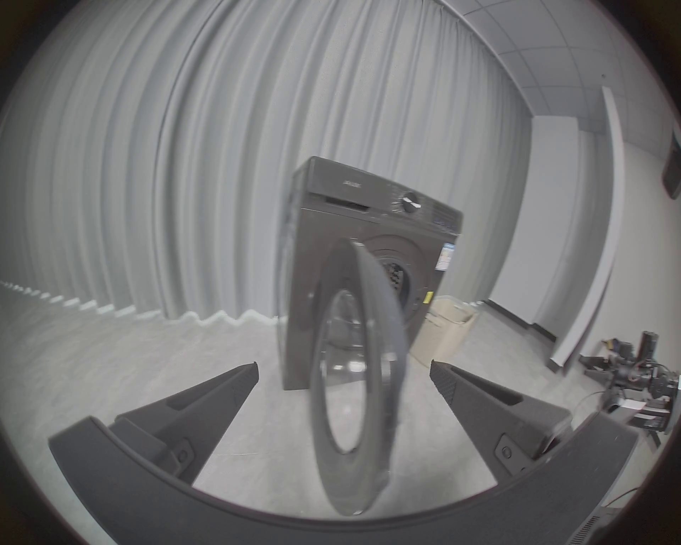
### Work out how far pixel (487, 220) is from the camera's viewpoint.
The z-distance from the camera to pixel (487, 220) is 151.0 cm.

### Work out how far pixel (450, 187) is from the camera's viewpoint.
The z-distance from the camera to pixel (450, 187) is 120.4 cm.

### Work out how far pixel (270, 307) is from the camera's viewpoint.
The z-distance from the camera to pixel (270, 307) is 105.9 cm.

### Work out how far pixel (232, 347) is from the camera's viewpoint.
The z-distance from the camera to pixel (232, 347) is 81.7 cm.

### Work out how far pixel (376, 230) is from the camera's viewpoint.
The z-distance from the camera to pixel (376, 230) is 50.3 cm.

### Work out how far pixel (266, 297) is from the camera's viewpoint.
The z-distance from the camera to pixel (266, 297) is 103.0 cm.

